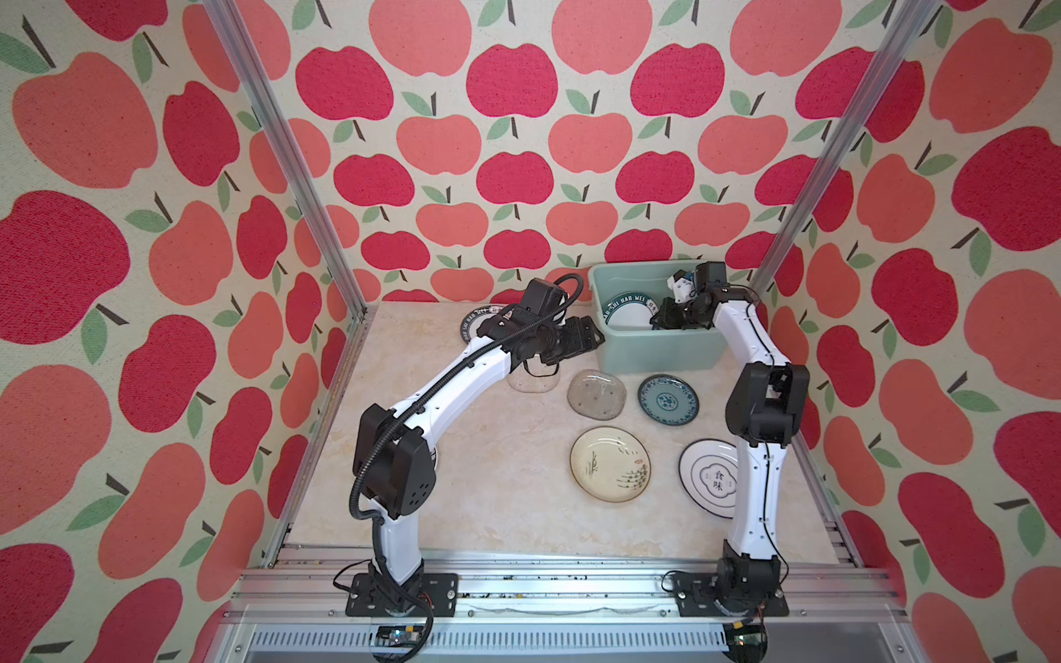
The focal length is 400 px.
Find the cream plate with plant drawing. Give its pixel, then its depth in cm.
(609, 464), 92.2 cm
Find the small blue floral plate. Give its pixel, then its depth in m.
(671, 401), 1.023 m
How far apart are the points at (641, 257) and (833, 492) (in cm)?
72.7
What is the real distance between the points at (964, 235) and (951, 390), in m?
0.245
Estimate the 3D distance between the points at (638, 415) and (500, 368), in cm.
53.2
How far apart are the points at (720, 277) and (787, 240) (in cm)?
35.3
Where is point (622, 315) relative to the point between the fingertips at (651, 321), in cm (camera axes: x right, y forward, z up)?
-6.1, 6.0, 2.0
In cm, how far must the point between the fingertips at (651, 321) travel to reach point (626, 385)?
17.6
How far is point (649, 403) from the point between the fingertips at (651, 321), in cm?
20.8
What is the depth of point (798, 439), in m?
1.016
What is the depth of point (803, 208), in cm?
98.0
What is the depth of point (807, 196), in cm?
96.0
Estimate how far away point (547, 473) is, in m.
0.909
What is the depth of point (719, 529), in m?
0.836
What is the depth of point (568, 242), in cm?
111.5
